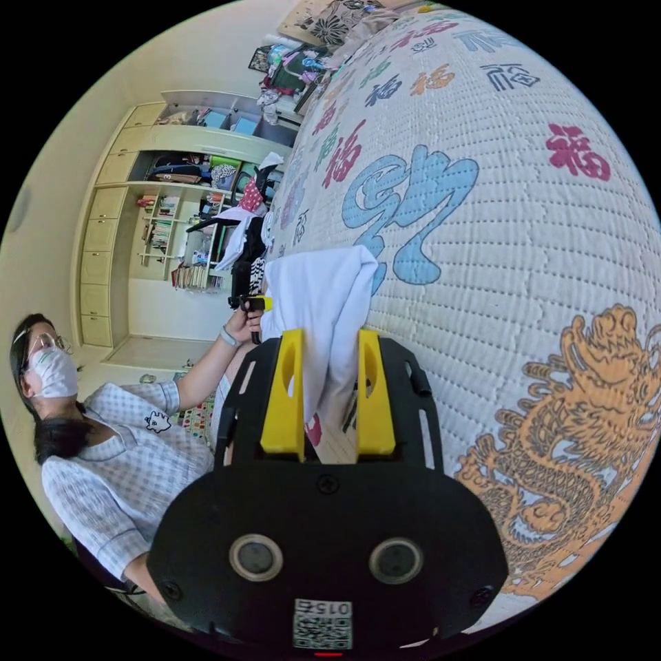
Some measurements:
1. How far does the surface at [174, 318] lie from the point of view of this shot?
6.9 feet
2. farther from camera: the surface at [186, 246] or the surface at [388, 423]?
The surface at [186, 246]
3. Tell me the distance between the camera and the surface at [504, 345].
0.2 feet
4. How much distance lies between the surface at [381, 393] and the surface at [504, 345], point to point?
0.2 feet
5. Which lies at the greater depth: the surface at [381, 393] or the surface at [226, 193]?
The surface at [226, 193]
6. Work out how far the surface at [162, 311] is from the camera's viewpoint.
6.5 feet
